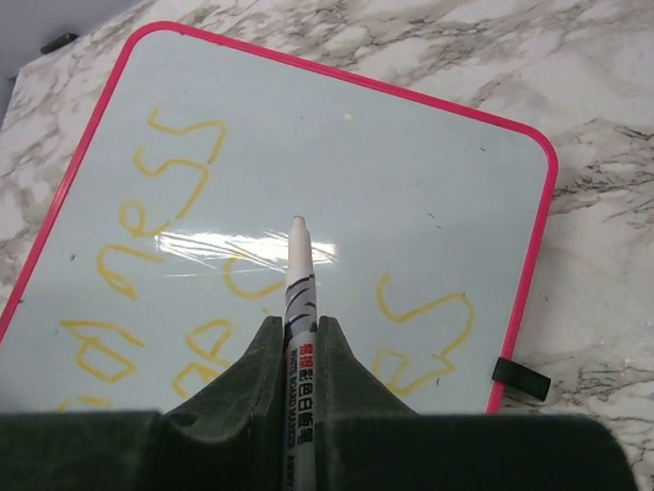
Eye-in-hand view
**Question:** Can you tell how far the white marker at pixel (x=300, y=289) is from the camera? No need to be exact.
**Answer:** 15 cm

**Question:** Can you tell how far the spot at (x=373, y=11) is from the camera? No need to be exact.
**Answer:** 45 cm

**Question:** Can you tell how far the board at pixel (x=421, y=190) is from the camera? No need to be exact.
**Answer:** 29 cm

